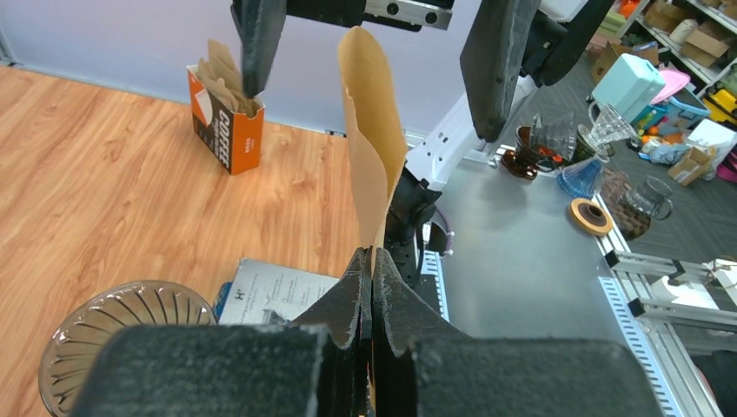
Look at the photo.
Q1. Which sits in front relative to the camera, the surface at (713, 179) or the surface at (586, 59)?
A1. the surface at (713, 179)

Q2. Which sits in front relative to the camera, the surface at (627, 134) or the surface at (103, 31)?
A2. the surface at (103, 31)

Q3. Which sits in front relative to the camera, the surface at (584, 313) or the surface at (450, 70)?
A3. the surface at (584, 313)

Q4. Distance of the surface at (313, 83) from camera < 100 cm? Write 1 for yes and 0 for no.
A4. 1

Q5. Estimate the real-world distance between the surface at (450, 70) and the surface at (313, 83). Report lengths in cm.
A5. 29 cm

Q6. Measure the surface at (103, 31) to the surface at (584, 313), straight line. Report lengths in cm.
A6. 102 cm

